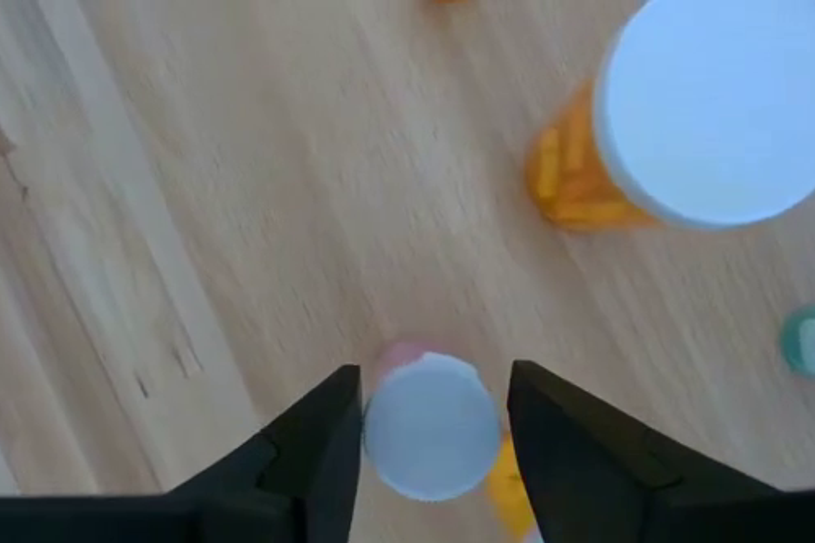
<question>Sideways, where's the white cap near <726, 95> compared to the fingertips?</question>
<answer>right: 5.0 cm</answer>
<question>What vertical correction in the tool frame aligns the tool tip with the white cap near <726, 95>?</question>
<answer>up: 5.7 cm</answer>
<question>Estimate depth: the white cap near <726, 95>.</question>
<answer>9.3 cm</answer>
